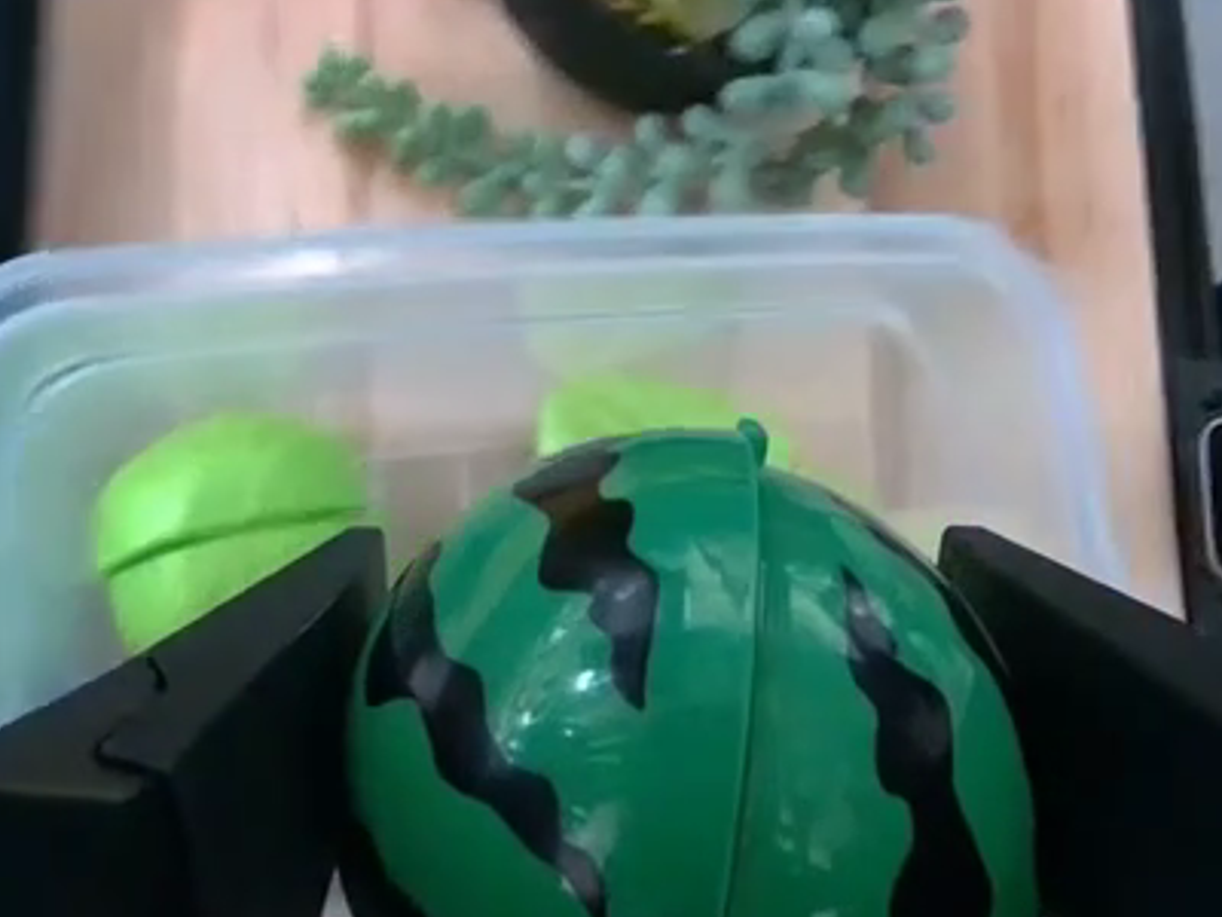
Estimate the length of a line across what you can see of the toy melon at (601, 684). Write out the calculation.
Real size: about 5.2 cm
Endpoints: (355, 684), (1000, 684)
Size in pixels = 1000 - 355 = 645 px
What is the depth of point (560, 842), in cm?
7.0
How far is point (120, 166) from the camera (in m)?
0.206
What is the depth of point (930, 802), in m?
0.072
